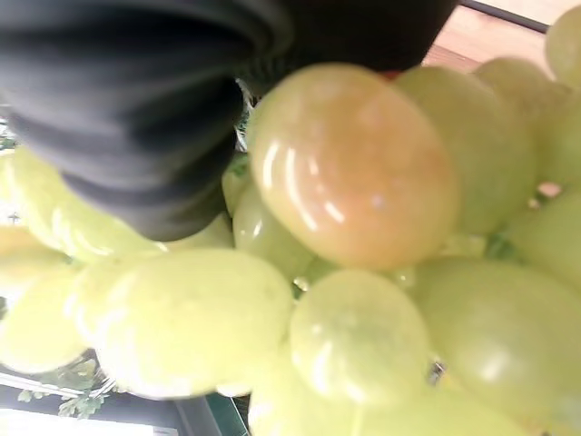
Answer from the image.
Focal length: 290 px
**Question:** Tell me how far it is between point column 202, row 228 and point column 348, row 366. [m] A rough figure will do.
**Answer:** roughly 0.05 m

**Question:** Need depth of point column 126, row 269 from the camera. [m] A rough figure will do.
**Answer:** Its depth is about 0.07 m.

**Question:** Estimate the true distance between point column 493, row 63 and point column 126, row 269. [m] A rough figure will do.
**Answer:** Approximately 0.10 m.

